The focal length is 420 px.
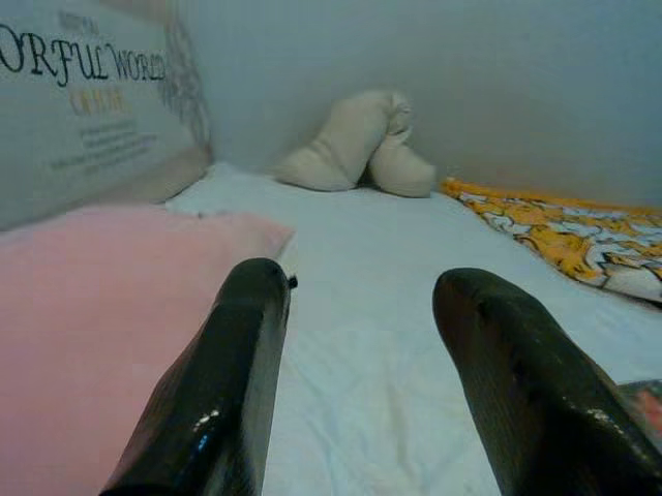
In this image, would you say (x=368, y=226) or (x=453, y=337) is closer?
(x=453, y=337)

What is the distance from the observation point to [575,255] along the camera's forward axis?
861mm

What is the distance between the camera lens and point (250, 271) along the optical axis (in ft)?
0.30

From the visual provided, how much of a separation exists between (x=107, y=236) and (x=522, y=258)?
0.78m

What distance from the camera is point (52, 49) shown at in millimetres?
650

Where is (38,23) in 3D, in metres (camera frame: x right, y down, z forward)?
(-0.435, -0.334, 0.626)

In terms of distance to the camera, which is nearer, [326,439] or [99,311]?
[99,311]

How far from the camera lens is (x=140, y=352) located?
0.23 m

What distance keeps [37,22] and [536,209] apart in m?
1.27

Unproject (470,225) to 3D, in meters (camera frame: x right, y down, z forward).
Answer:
(0.349, -0.052, 1.055)

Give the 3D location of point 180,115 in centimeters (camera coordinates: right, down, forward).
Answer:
(-42.1, -36.8, 117.3)

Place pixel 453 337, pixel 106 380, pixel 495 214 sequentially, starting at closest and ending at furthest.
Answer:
1. pixel 453 337
2. pixel 106 380
3. pixel 495 214

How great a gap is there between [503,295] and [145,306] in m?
0.24

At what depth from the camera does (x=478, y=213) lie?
1180mm

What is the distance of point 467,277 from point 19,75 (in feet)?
2.32

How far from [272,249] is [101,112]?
54.1cm

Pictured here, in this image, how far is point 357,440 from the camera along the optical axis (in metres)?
0.36

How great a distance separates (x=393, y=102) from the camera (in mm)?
1251

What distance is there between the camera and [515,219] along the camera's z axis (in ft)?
3.69

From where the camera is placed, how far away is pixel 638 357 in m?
0.54

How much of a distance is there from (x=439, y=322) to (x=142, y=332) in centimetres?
20.1

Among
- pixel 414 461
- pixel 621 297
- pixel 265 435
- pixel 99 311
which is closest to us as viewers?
pixel 265 435

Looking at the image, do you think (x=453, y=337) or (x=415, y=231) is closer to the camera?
(x=453, y=337)
